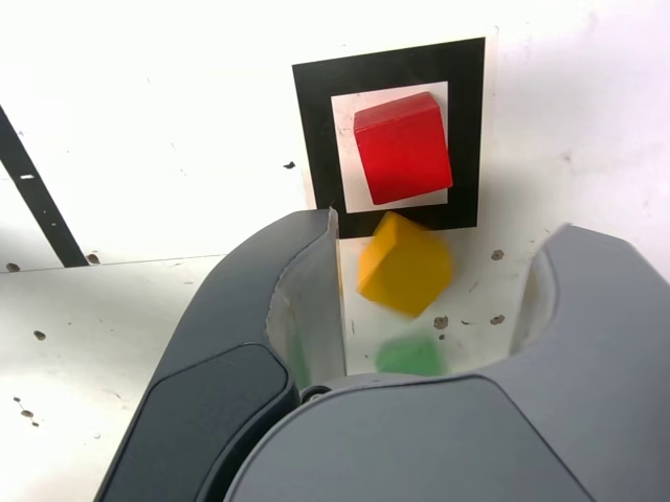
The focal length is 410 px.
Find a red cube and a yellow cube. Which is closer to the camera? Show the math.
Red cube: at (399, 133), depth ≈ 18.4 cm
Yellow cube: at (405, 266), depth ≈ 23.6 cm
Compare the depths: 18.4 < 23.6
Closer: red cube
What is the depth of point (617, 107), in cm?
21.2
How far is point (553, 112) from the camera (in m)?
0.215
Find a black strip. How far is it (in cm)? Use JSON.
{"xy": [15, 157], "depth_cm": 24.8}
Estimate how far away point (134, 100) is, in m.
0.226
